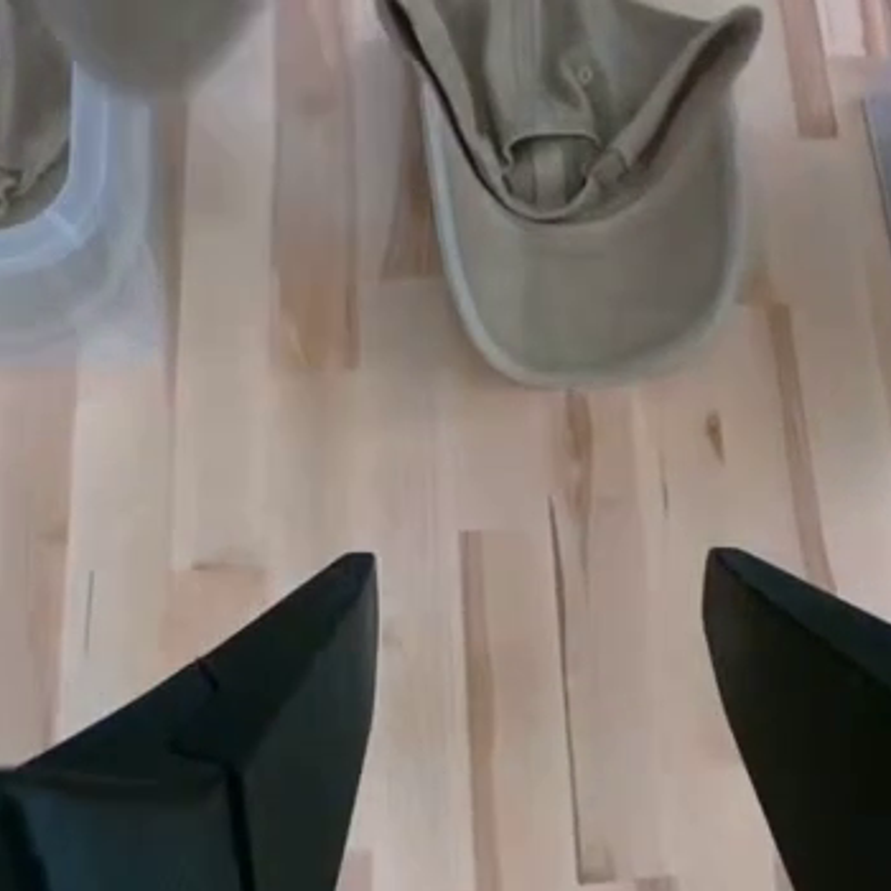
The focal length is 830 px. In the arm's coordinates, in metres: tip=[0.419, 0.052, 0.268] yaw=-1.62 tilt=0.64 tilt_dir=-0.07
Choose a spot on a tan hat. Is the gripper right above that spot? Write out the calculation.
Tan hat: pixel (576, 189)
Where the gripper would land: (491, 666)
Offset right in the image ≈ 0.043 m
Offset up in the image ≈ 0.232 m
Image right, in the arm's axes = (cos(yaw), sin(yaw)) = (cos(-1.62), sin(-1.62)) = (-0.049, -0.999)
Image up, in the arm's axes = (-sin(yaw), cos(yaw)) = (0.999, -0.049)
Move = offset right × image right + offset up × image up = 0.043 × (-0.049, -0.999) + 0.232 × (0.999, -0.049) = (0.230, -0.054) m
New position = tip + move = (0.419, 0.052) + (0.230, -0.054) = (0.649, -0.002) m
Distance to move = √(0.230² + (-0.054)²) = 0.236 m
Lined up (within 0.02 m)? 0.236 ≥ 0.02, so no
